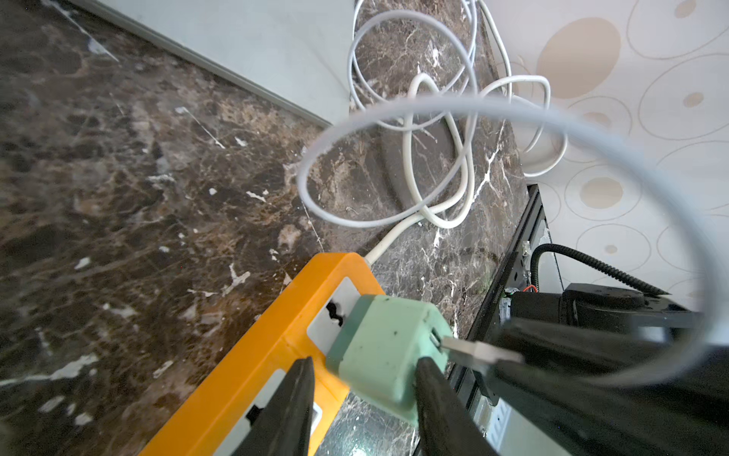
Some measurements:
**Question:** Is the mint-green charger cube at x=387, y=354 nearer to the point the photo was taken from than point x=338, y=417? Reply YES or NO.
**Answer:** YES

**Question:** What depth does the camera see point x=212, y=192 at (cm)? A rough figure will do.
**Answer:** 12

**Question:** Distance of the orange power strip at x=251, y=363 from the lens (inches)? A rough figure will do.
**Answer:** 4

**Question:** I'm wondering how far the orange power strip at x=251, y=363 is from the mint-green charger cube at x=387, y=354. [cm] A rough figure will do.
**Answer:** 6

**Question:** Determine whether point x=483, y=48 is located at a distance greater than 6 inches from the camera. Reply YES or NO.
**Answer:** YES

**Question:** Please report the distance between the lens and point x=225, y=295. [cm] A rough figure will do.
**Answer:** 12

